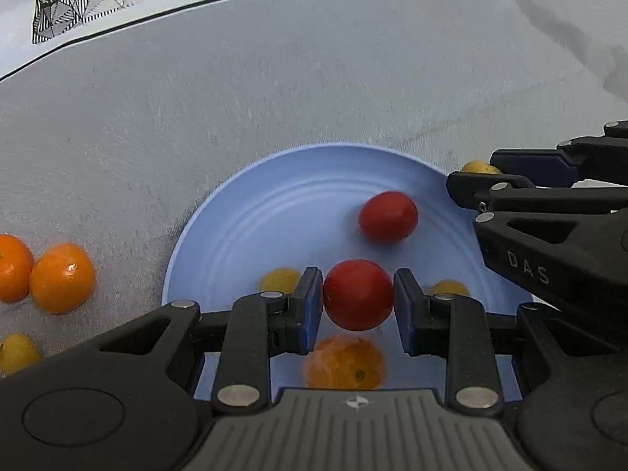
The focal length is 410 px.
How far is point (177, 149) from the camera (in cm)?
24.9
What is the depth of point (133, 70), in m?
0.28
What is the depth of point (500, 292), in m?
0.23
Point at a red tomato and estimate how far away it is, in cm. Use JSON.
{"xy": [358, 294], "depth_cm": 14.6}
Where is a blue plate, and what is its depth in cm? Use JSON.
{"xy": [284, 197], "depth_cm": 23.8}
